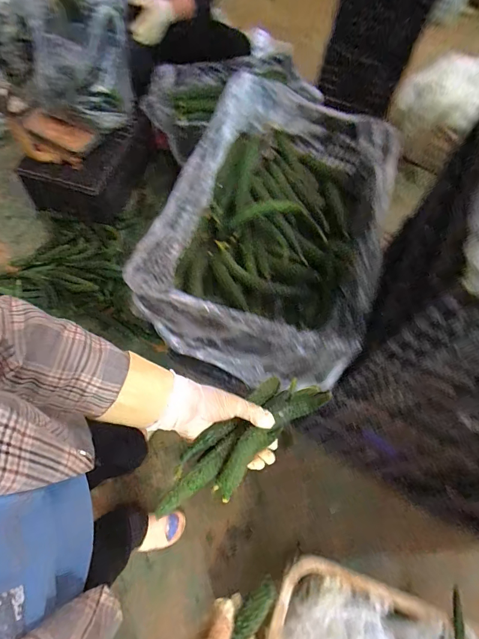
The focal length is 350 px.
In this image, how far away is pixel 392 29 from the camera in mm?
1509

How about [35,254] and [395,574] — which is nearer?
[395,574]

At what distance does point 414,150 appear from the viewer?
70.35 inches

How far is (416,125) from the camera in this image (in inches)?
66.14

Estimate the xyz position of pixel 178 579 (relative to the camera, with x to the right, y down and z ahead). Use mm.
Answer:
(-185, 786, 1070)

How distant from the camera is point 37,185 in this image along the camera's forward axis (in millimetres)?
1480

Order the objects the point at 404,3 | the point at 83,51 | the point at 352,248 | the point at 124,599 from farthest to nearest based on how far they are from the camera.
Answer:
the point at 404,3 → the point at 83,51 → the point at 124,599 → the point at 352,248

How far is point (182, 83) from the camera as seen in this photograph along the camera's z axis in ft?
4.97

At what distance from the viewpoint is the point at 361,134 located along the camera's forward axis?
32.58 inches

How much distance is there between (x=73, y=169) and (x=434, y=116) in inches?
63.43

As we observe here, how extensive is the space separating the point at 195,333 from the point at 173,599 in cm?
88.9

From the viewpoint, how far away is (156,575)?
1.08 meters

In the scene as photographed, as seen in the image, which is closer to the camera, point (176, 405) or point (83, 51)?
point (176, 405)

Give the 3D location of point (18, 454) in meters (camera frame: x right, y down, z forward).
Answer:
(-0.141, 0.086, 0.225)

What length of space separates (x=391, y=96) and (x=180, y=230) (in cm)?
162.9

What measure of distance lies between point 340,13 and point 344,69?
0.22 m

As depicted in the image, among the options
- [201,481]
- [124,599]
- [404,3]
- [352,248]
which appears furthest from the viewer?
[404,3]

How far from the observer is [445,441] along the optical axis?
0.68 metres

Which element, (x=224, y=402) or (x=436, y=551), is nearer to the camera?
(x=224, y=402)

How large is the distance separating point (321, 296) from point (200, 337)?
11.22 inches

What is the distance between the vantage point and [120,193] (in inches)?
62.69

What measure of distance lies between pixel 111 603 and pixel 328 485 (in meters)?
0.95

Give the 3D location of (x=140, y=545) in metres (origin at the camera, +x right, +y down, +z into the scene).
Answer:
(-0.293, 0.670, 1.048)
